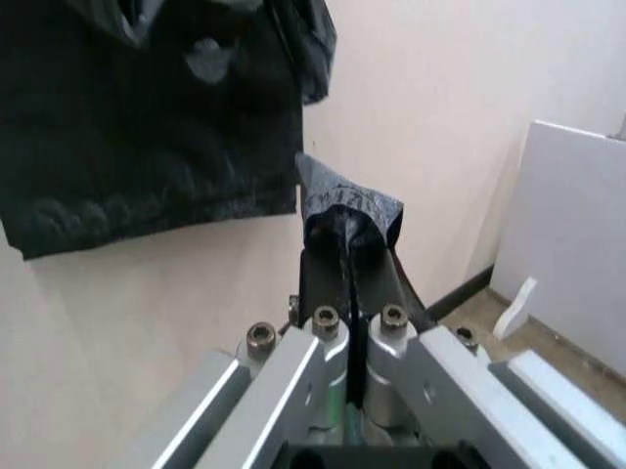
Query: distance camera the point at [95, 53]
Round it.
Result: I'd say 26 centimeters.
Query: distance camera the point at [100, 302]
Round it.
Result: I'd say 38 centimeters.
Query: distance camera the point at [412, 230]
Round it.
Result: I'd say 71 centimeters.
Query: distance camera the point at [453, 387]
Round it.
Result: I'd say 6 centimeters.
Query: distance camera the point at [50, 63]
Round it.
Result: I'd say 25 centimeters.
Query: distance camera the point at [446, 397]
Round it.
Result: I'd say 7 centimeters.
